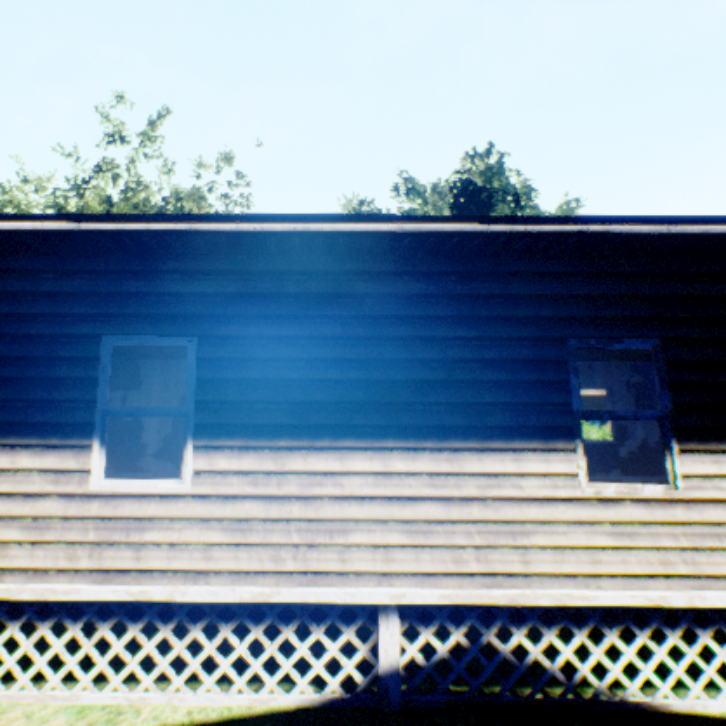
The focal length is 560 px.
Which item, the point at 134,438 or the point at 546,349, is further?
the point at 134,438

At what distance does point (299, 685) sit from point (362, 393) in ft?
9.40

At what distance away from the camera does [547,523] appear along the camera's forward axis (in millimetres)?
6159

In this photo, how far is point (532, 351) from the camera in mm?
6295

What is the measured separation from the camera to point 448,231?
503 cm

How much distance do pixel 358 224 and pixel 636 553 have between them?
4.32 m

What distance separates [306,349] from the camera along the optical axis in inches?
236

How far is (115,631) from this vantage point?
7254mm

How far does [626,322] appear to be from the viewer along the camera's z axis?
6.45 meters

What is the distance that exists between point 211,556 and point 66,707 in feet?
6.16

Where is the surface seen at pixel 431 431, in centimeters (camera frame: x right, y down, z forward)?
(68, 68, 609)

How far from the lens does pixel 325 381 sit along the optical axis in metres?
5.99

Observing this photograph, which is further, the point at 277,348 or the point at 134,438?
the point at 134,438

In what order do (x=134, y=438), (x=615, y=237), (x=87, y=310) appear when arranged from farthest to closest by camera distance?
1. (x=134, y=438)
2. (x=87, y=310)
3. (x=615, y=237)

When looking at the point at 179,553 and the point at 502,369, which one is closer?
the point at 179,553

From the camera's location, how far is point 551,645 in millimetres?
7650

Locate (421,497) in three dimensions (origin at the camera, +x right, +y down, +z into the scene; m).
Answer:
(0.55, 1.33, 6.02)

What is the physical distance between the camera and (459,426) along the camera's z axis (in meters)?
6.13

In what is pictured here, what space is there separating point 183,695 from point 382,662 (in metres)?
1.96

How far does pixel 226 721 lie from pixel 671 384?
18.1 ft

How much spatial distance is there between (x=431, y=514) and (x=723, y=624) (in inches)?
119

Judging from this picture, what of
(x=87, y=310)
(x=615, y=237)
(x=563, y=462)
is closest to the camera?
(x=615, y=237)

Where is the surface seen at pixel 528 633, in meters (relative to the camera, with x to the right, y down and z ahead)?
(2.05, 3.39, 8.01)
